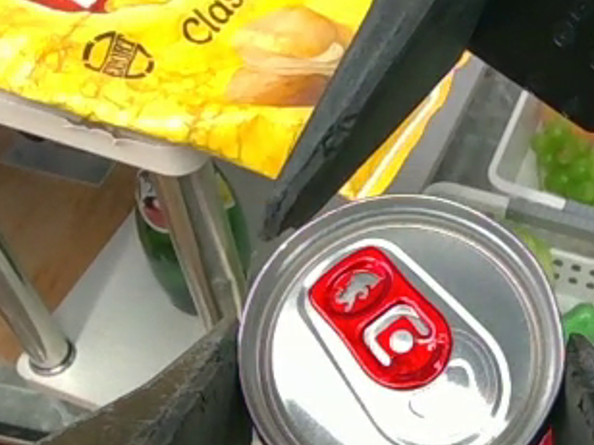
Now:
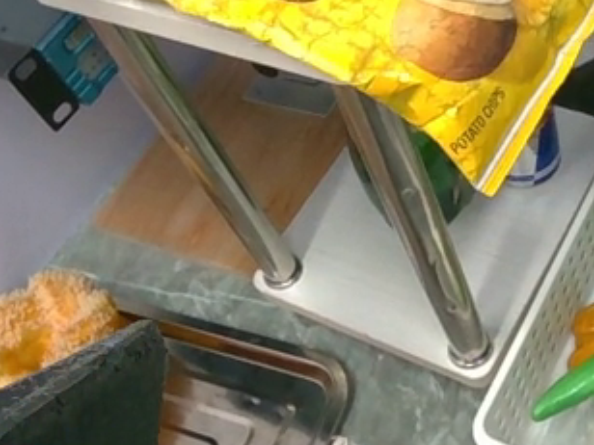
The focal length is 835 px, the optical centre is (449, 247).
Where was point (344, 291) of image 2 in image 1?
[125, 376]
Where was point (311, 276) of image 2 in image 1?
[87, 361]
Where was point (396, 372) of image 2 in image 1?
out of view
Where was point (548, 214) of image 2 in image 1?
hidden
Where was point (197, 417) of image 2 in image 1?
out of view
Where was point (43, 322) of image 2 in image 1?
out of view
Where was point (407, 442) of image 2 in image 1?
out of view
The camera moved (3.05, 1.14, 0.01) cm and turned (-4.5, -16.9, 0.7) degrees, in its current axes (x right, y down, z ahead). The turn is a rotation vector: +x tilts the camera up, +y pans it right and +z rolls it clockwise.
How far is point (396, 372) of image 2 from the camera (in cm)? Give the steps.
Same point in image 1: out of view, so can't triangulate
Depth: about 62.4 cm
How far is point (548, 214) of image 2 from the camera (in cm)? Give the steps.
Same point in image 1: hidden, so can't triangulate
Depth: about 59.8 cm
